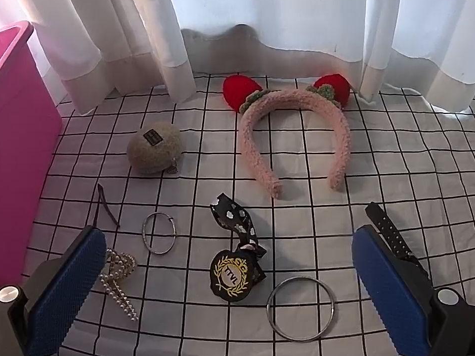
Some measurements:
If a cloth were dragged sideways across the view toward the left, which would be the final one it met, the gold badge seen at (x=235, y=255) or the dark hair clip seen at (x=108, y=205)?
the dark hair clip
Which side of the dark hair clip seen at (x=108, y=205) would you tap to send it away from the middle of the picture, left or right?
right
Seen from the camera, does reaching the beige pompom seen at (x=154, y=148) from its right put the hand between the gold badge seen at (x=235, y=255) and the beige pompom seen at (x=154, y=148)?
yes
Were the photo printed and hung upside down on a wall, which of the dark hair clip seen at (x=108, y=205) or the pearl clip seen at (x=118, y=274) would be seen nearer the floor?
the dark hair clip
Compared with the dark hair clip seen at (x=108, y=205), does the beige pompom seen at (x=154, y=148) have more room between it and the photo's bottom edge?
yes
